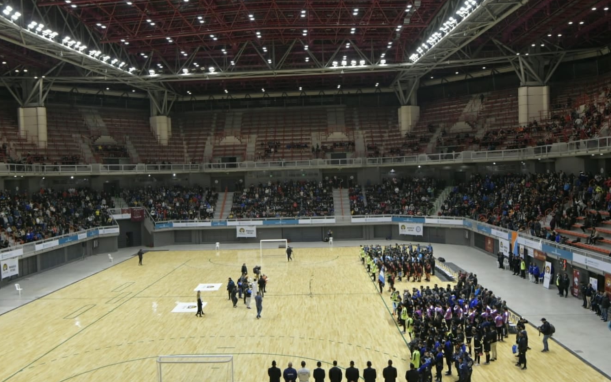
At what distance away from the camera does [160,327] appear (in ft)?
68.2

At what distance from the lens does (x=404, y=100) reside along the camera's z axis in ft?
182

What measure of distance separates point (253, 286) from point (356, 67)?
22434 millimetres

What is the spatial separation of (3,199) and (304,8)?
1054 inches

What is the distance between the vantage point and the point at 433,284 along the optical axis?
27364mm

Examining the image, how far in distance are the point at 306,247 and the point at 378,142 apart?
18017mm

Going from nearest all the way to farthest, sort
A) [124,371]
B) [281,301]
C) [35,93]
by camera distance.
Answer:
1. [124,371]
2. [281,301]
3. [35,93]

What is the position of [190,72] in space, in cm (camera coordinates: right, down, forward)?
(-1062, -1093, 4408)

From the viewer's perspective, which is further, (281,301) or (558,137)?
(558,137)

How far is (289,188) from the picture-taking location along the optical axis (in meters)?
52.2

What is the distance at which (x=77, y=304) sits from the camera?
82.4 feet

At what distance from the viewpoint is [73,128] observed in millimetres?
51181

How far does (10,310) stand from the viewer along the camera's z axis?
2398 cm

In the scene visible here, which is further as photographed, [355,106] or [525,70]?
[355,106]

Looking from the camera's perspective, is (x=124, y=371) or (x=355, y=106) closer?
(x=124, y=371)

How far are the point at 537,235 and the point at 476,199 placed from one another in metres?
14.3

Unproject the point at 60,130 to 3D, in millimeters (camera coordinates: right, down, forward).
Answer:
(-25818, -6393, 49805)

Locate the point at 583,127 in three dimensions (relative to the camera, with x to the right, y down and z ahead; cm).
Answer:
(1928, -442, 3446)

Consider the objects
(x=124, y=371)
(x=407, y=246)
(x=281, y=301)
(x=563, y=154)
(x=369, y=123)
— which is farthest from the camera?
(x=369, y=123)

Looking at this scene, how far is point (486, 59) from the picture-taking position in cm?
4366

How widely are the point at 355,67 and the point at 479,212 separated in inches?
622

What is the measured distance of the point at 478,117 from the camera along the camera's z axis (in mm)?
50834

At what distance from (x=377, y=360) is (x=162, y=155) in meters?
43.3
